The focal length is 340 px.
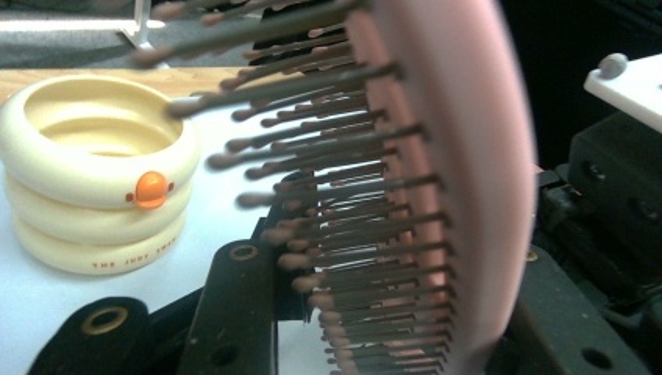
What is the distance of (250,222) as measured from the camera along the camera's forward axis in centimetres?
31.1

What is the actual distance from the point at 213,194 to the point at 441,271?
0.937 ft

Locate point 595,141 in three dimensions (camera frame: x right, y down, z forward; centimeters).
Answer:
(9.8, -1.7, 12.5)

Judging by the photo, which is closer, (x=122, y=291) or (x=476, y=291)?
(x=476, y=291)

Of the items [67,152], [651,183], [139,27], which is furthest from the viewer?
[139,27]

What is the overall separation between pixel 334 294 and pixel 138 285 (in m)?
0.21

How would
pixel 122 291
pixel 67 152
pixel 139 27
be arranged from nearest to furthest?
pixel 67 152
pixel 122 291
pixel 139 27

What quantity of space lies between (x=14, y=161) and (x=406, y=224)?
0.20m

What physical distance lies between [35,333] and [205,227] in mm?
125

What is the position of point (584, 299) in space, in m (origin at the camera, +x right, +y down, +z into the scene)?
(0.046, 0.020, 0.061)

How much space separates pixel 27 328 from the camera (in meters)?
0.19

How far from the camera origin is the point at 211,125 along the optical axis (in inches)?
15.41

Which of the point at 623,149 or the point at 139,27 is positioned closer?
the point at 623,149

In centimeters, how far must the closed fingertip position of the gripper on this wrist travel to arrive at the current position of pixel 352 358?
4.6

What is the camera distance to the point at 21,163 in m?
0.16

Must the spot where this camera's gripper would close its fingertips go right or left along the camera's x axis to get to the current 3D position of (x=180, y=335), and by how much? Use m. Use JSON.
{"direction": "left", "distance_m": 0.038}

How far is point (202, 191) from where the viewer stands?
12.40 inches

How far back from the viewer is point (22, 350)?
18.2 centimetres

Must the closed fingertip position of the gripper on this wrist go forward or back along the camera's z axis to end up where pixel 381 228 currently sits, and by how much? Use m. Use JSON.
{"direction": "back", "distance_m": 0.047}

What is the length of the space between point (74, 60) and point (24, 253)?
1.48 metres

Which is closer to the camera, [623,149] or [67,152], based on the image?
[623,149]

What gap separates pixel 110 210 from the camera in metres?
0.18

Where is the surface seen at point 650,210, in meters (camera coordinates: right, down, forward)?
(0.109, 0.008, 0.115)

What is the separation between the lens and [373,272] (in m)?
0.07

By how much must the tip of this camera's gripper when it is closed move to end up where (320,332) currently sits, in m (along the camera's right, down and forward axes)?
(-0.017, 0.104, 0.149)

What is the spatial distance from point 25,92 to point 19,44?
1.54 meters

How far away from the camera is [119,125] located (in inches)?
9.52
